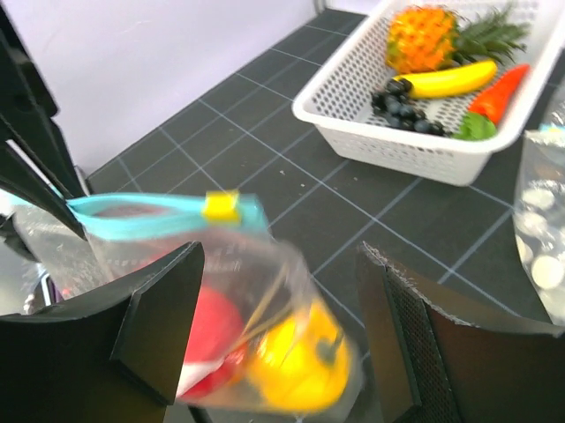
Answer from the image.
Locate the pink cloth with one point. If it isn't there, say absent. absent
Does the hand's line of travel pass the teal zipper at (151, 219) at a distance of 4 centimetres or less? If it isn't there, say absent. Nope
